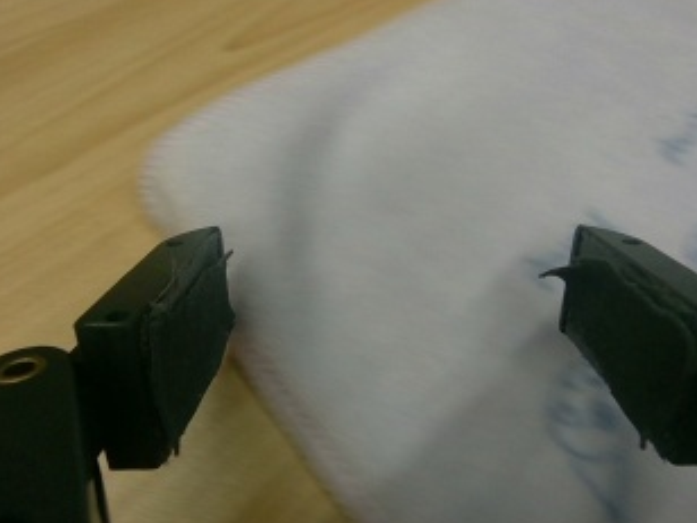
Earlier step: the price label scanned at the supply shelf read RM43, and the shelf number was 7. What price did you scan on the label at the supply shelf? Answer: The price on the label was RM43.
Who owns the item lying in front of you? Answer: Can't tell from the photo
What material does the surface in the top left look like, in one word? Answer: Wood
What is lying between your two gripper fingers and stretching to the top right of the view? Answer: A white cloth with blue markings
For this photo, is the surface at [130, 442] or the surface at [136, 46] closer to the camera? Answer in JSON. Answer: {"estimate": "surface at [130, 442]"}
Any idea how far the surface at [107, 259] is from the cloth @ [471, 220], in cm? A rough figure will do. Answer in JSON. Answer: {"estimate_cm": 9}
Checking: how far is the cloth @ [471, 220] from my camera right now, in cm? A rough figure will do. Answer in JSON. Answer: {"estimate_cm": 12}
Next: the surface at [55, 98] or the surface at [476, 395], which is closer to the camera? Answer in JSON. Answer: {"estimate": "surface at [476, 395]"}
